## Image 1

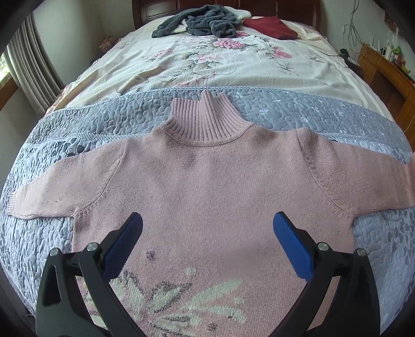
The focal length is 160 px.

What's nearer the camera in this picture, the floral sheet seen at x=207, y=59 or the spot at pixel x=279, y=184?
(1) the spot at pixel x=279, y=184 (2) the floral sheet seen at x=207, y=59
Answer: (1)
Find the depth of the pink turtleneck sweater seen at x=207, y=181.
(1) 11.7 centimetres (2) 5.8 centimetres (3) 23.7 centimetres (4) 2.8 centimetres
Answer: (3)
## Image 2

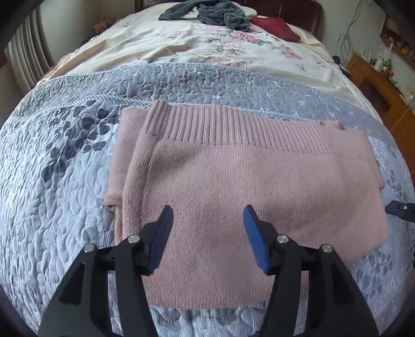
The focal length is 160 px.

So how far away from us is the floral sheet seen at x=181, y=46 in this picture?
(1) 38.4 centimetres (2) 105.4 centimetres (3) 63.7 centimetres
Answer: (1)
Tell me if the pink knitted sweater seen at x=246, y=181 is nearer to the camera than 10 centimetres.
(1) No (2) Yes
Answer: (1)
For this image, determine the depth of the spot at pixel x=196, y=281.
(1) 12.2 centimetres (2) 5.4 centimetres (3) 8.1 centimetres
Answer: (1)
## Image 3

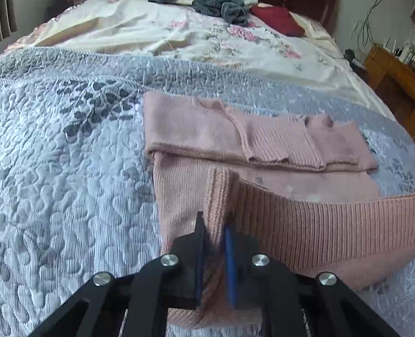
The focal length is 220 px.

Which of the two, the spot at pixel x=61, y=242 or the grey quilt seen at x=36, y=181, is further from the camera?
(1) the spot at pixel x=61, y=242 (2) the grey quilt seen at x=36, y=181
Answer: (2)
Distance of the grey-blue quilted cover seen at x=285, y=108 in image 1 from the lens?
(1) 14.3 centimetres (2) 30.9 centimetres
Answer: (2)
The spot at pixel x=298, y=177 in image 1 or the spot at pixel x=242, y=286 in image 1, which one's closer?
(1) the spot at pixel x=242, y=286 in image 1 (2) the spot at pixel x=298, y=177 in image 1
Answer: (1)
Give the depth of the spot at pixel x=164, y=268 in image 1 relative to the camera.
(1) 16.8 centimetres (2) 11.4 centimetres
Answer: (1)
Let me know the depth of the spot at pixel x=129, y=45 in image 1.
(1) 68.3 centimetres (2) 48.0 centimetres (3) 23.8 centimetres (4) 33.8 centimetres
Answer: (1)
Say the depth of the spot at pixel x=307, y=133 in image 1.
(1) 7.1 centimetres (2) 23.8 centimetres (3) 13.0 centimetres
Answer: (2)
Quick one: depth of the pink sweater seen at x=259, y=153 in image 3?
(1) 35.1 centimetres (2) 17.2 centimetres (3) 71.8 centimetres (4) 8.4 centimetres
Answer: (1)
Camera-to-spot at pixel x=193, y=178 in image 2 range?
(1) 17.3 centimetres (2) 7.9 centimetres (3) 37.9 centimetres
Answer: (1)
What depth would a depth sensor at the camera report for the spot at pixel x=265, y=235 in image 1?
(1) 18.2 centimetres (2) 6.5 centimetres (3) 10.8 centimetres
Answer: (1)
